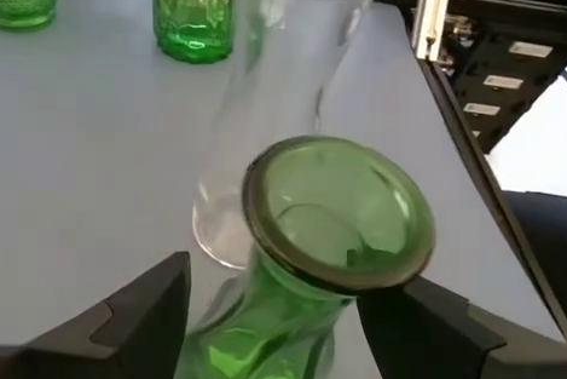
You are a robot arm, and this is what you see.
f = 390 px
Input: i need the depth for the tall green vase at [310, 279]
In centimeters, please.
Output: 7.4
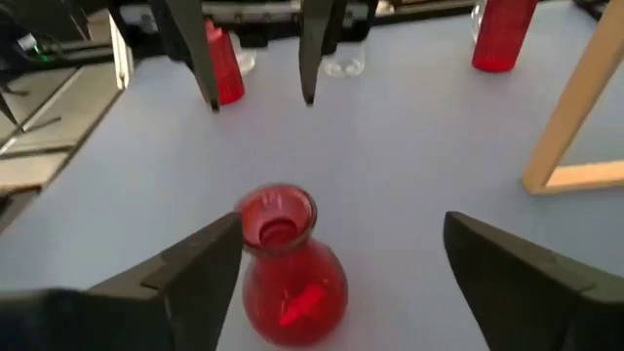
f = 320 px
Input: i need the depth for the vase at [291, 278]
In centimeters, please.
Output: 15.9
